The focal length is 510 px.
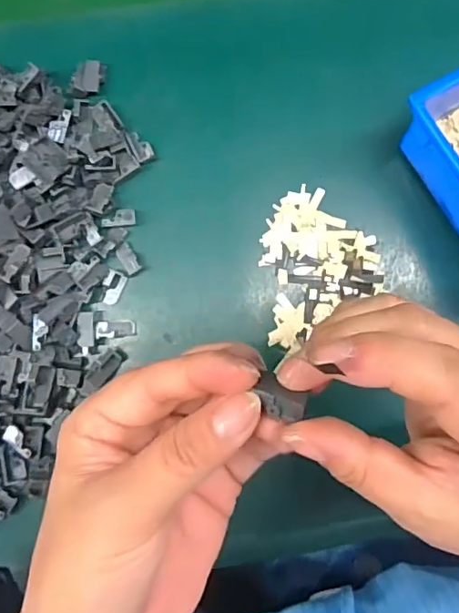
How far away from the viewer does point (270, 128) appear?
321 mm

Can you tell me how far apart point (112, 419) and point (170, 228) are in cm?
17.0

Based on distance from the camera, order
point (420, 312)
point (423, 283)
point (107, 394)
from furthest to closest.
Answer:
point (423, 283)
point (107, 394)
point (420, 312)

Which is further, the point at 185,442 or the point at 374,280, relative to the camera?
the point at 374,280

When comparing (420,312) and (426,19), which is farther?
(426,19)

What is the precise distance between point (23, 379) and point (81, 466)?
149mm

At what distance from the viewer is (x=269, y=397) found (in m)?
0.174

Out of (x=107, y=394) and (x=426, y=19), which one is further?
(x=426, y=19)

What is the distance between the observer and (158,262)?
0.334 meters

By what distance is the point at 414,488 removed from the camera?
17.0cm

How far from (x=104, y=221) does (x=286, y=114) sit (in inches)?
5.30

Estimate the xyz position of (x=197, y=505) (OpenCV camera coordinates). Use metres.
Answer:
(-0.011, 0.073, 0.208)

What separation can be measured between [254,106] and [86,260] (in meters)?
0.145

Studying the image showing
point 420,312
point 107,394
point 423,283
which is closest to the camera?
point 420,312

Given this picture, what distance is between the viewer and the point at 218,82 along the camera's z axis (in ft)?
1.081

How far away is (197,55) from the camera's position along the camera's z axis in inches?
13.09

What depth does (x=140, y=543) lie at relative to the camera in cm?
16.7

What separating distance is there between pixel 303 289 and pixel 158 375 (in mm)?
155

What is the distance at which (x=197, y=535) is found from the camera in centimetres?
20.5

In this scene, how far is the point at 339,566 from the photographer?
0.326 m

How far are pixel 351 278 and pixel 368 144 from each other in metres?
0.088

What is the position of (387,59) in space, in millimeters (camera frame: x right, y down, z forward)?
(105, -164, 311)

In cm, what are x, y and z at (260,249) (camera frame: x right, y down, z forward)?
(2.1, -3.8, 32.1)
